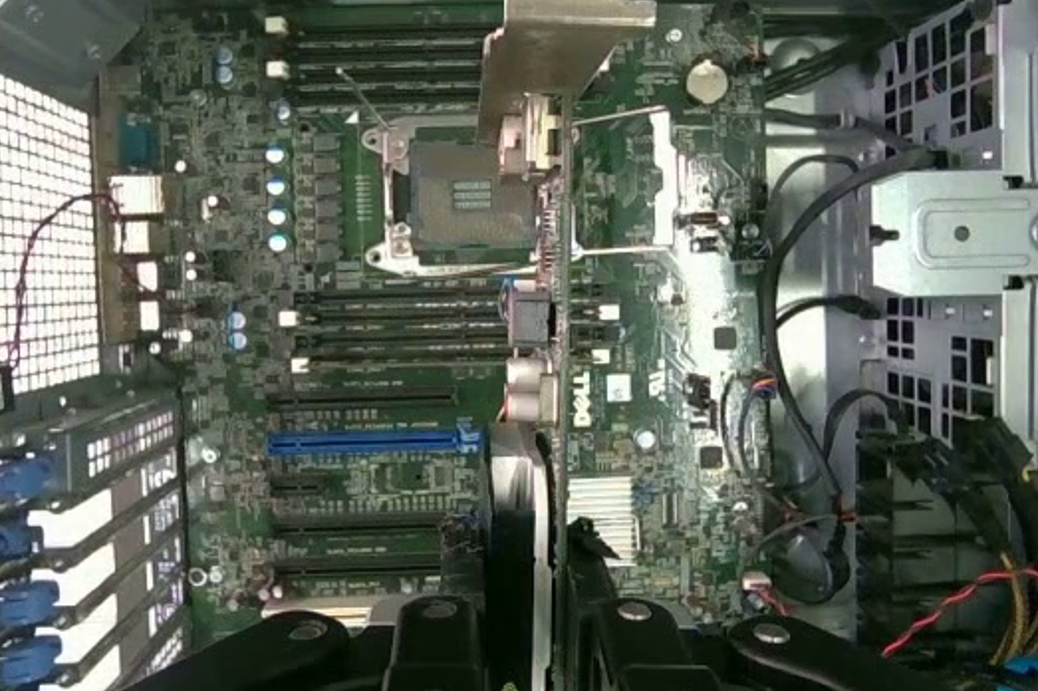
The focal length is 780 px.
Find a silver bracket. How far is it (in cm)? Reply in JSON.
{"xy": [957, 233], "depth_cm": 29.9}
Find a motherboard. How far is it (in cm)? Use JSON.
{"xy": [344, 269], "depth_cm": 37.2}
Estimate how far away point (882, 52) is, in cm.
38.2
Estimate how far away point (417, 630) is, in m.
0.101
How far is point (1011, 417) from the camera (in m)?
0.304
